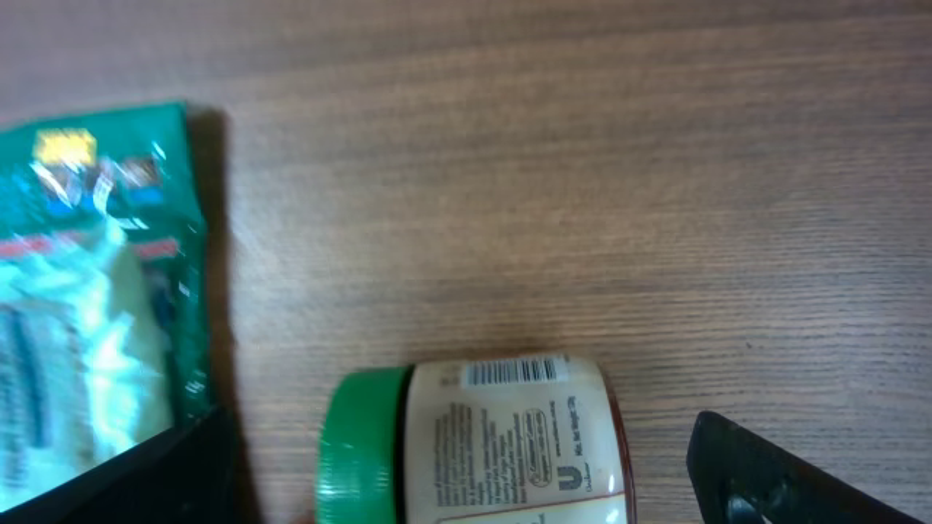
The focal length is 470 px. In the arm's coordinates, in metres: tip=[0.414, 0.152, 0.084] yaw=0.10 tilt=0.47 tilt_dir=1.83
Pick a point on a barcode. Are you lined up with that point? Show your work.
Barcode: pixel (532, 370)
Where the gripper would land: (473, 388)
Offset right in the image ~ 0.016 m
Offset up in the image ~ 0.003 m
Image right, in the arm's axes = (cos(yaw), sin(yaw)) = (cos(0.10), sin(0.10)) = (0.995, 0.100)
Image up, in the arm's axes = (-sin(yaw), cos(yaw)) = (-0.100, 0.995)
Move = offset right * image right + offset up * image up = 0.016 * (0.995, 0.100) + 0.003 * (-0.100, 0.995) = (0.016, 0.005) m
New position = tip + move = (0.414, 0.152) + (0.016, 0.005) = (0.430, 0.157) m
Distance to move = sqrt(0.016**2 + 0.005**2) = 0.017 m
Lined up (within 0.02 m)? 0.017 < 0.02, so yes
